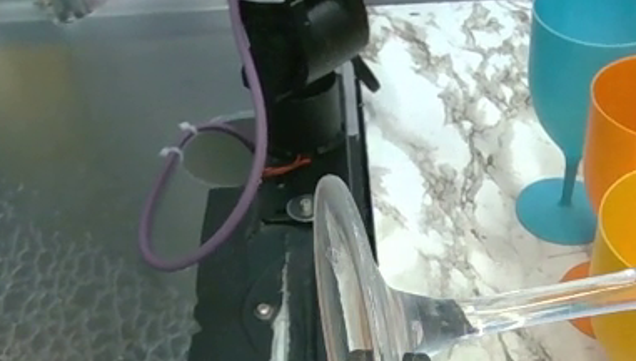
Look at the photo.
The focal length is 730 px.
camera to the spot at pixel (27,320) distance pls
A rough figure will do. 515 mm
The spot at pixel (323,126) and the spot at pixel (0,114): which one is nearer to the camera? The spot at pixel (323,126)
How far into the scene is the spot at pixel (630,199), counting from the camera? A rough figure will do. 323 mm
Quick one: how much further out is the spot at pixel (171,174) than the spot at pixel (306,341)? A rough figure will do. 148 mm
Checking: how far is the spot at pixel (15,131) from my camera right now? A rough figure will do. 691 mm
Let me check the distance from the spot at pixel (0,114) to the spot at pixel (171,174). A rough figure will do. 197 mm
